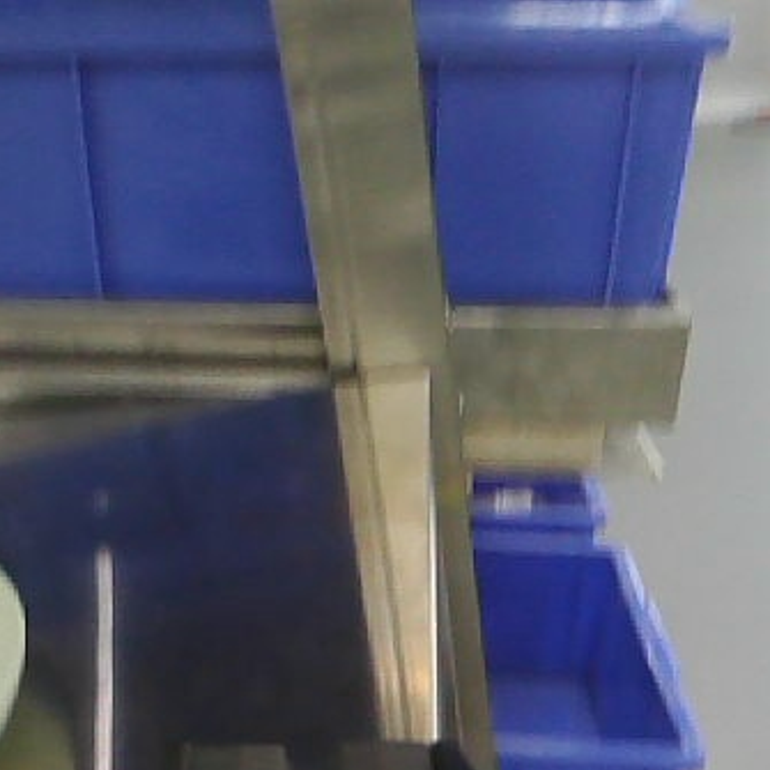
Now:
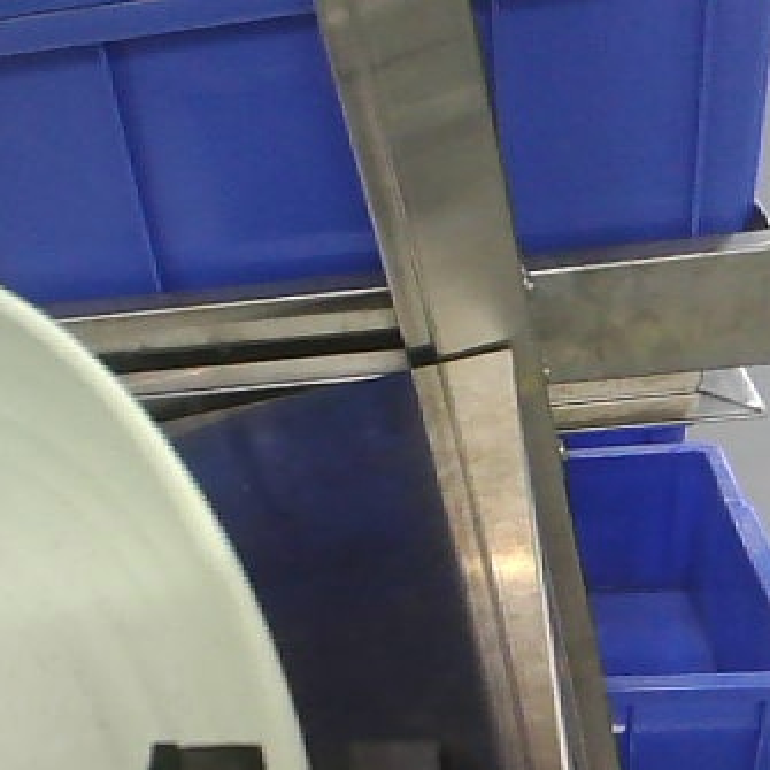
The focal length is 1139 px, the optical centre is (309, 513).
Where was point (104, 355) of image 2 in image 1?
[39, 351]
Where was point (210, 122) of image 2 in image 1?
[168, 144]
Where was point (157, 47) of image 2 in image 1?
[126, 67]
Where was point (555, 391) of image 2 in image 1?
[468, 439]
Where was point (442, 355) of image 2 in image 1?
[364, 371]
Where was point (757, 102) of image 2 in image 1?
[668, 186]
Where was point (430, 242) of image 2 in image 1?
[363, 267]
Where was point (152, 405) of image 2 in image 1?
[83, 403]
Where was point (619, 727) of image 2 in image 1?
out of view
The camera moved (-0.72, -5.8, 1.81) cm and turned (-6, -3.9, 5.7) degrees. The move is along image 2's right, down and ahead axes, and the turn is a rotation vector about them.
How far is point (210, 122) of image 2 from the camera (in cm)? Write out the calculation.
In image 1: (168, 144)
Lens distortion: small
With the camera's turn undone = (168, 144) rotated by (6, 3.9, -5.7) degrees = (199, 23)
Disparity in y = 23 − 122 = -99 px
Pixels from centre = 23 − 513 = -490 px
Depth = (focal length × move down − pixels from centre × move ahead) / disparity = (1139 × (-5.8) − (-490) × 1.81) / (-99) = (-6606.2 − (-886.9)) / (-99) = -5719.3 / (-99) = 57.8 cm
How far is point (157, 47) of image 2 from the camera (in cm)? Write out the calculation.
In image 1: (126, 67)
Lens distortion: small
With the camera's turn undone = (126, 67) rotated by (6, 3.9, -5.7) degrees = (147, -54)
Disparity in y = -54 − 47 = -101 px
Pixels from centre = -54 − 513 = -567 px
Depth = (focal length × move down − pixels from centre × move ahead) / disparity = (1139 × (-5.8) − (-567) × 1.81) / (-101) = (-6606.2 − (-1026.27)) / (-101) = -5579.93 / (-101) = 55.2 cm
